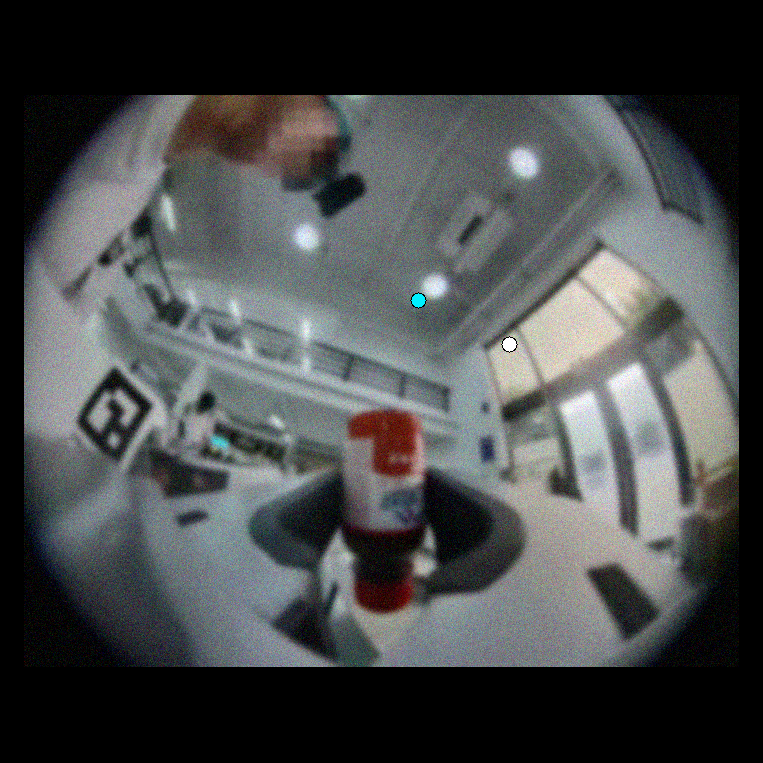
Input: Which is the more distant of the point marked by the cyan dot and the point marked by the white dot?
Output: the point marked by the cyan dot
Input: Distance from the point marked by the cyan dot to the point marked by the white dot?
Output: ~2.74 m
